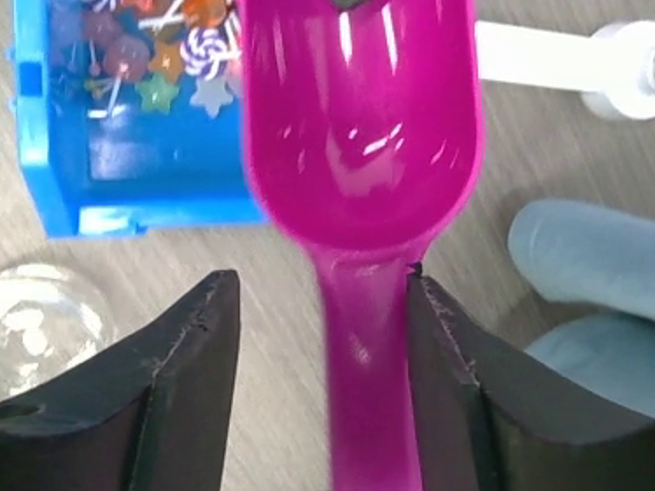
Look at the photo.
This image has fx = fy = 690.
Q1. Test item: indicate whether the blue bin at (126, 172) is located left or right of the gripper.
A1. left

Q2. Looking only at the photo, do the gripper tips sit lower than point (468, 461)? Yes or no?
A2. no

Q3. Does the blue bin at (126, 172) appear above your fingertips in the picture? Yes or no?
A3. yes

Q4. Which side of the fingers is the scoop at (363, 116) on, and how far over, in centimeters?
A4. right 1.0 centimeters

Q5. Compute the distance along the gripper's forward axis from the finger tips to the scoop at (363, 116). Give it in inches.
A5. 2.0 inches

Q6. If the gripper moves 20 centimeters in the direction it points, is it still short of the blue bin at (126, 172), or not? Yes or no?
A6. no

